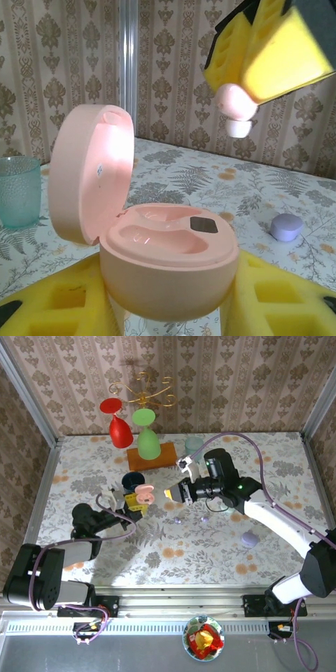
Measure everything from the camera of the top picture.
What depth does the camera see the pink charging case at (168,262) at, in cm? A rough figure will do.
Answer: 6 centimetres
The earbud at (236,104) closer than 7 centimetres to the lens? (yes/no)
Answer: no
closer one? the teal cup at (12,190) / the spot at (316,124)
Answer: the teal cup at (12,190)
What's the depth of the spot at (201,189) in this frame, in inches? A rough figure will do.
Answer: 23 inches
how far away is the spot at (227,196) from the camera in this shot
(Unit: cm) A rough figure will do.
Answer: 56 centimetres
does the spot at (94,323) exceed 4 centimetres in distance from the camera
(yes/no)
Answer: yes
